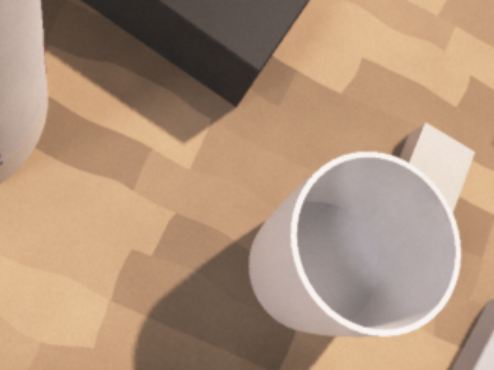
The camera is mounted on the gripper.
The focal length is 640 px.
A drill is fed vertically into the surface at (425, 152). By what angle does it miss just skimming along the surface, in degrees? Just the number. 89
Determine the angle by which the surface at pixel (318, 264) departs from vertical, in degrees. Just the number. 90
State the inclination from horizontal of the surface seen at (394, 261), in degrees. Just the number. 86
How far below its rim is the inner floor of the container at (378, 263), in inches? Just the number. 1.6
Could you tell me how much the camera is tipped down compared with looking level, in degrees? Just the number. 69
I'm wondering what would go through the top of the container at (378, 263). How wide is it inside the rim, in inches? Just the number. 1.7
